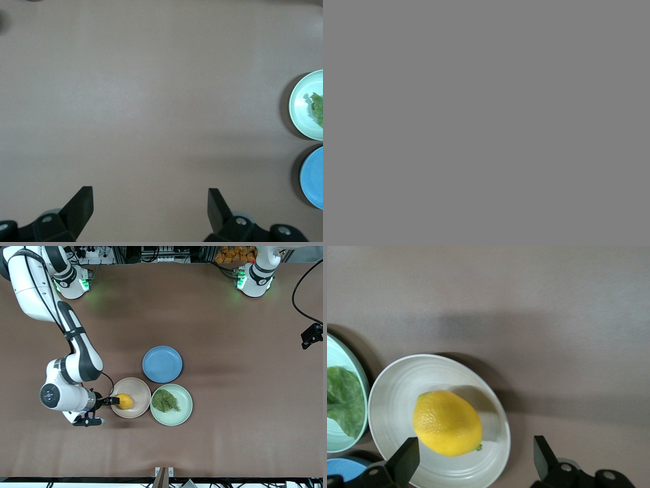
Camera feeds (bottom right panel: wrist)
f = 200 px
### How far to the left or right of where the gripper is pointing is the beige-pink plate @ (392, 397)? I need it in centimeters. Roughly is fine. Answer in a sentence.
The lateral shift required before the jaws line up with the beige-pink plate @ (392, 397) is 12cm left.

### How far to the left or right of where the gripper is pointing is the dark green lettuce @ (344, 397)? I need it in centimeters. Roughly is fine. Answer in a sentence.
The lateral shift required before the jaws line up with the dark green lettuce @ (344, 397) is 22cm left.

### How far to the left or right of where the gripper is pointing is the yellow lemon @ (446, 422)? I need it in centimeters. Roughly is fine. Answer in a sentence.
The lateral shift required before the jaws line up with the yellow lemon @ (446, 422) is 3cm left.

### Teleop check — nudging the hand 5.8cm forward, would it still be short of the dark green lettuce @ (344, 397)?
yes

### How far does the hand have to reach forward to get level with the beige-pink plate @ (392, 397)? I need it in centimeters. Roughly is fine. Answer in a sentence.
Projected onto the approach axis, the distance from the fingertips to the beige-pink plate @ (392, 397) comes to 10cm.

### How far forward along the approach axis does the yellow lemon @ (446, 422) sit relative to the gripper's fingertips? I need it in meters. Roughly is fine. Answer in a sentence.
Ignoring sideways offset, the yellow lemon @ (446, 422) is ahead of the fingertips along the tool axis by 0.03m.

